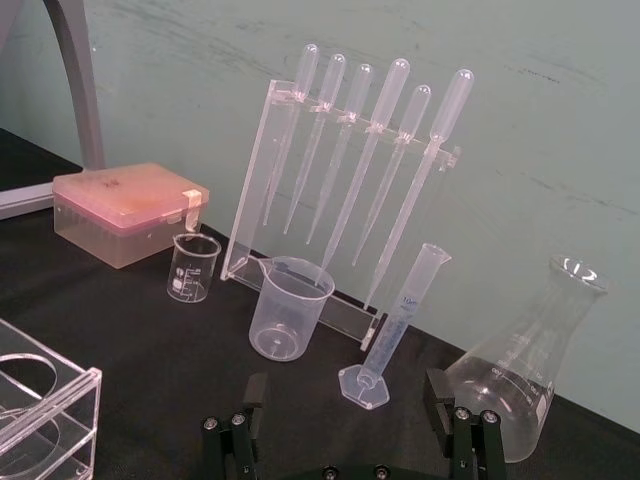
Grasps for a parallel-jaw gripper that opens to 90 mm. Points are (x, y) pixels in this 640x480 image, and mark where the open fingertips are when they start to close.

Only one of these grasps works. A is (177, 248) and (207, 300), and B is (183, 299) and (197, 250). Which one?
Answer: A

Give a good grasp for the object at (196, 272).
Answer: [[167, 252], [217, 294]]

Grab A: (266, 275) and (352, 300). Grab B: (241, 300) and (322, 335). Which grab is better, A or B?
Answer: B

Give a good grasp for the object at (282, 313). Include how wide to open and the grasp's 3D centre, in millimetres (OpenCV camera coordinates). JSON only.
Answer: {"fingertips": [[262, 279], [320, 333]], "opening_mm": 72, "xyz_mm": [-27, 47, 313]}

